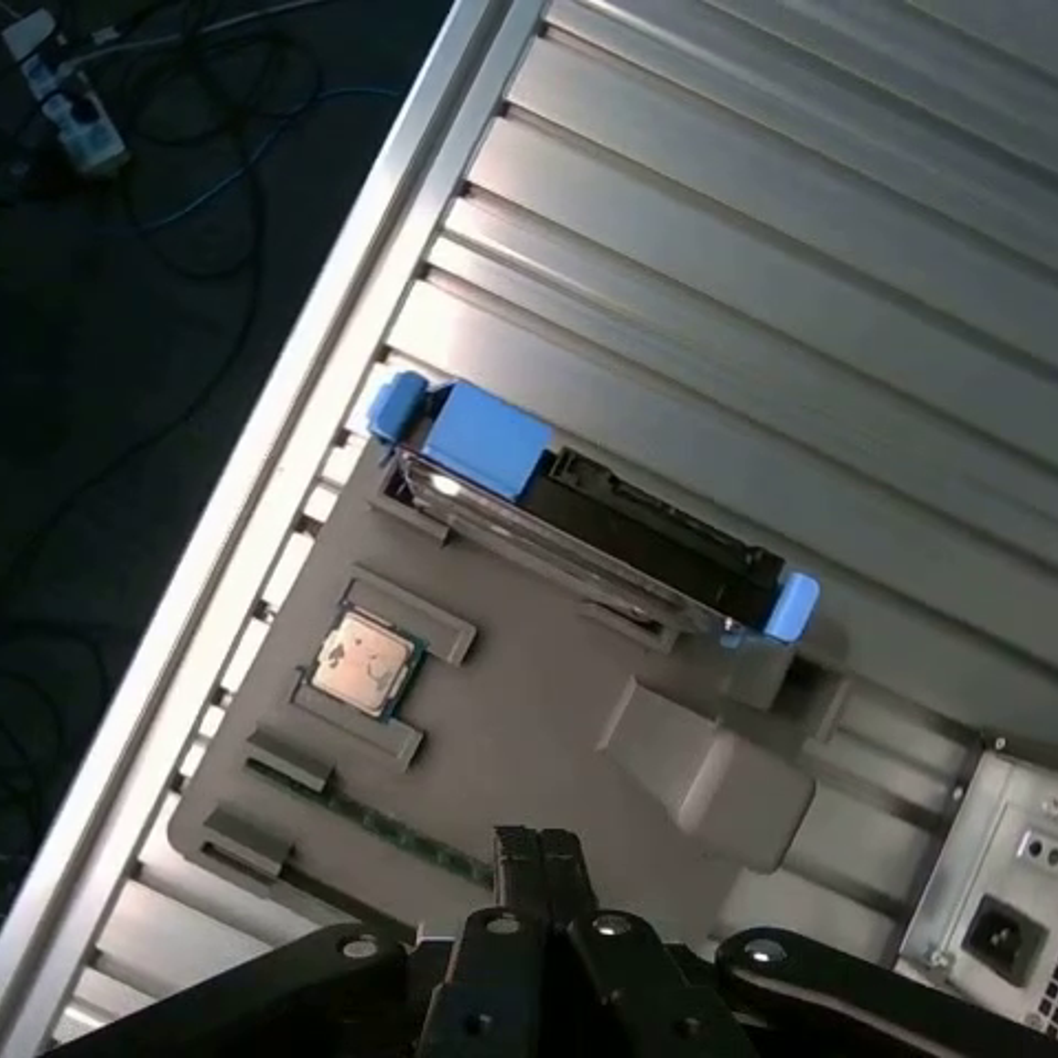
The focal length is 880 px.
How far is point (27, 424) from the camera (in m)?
1.164
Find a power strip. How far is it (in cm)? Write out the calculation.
Position in the image: (67, 98)
Edges: (43, 110), (91, 83)
Size in the image = sqrt((91 - 43)^2 + (110 - 83)^2) = 55 px
Real size: about 7.3 cm
Depth = focal length * real size / size in the image = 880 * 7.3 / 55 = 116.8 cm
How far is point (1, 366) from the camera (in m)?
1.166
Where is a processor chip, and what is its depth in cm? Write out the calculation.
Position in the image: (362, 666)
Edges: (324, 642), (401, 683)
Size in the image = sqrt((401 - 324)^2 + (683 - 642)^2) = 87 px
Real size: about 3.5 cm
Depth = focal length * real size / size in the image = 880 * 3.5 / 87 = 35.4 cm
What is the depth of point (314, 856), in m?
0.354
